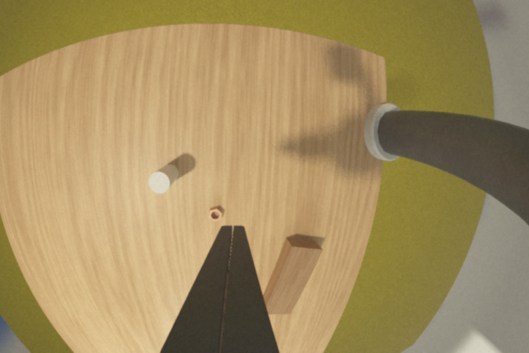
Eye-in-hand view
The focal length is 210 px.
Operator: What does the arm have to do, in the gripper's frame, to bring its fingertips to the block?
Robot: right by 7.1 cm, down by 16.4 cm, forward by 8.9 cm
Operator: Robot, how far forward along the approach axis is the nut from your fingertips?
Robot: 11.5 cm
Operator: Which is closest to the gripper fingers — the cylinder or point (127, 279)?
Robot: the cylinder
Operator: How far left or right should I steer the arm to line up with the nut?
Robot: left by 3.6 cm
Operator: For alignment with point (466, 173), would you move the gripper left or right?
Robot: right
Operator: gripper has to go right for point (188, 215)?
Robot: no
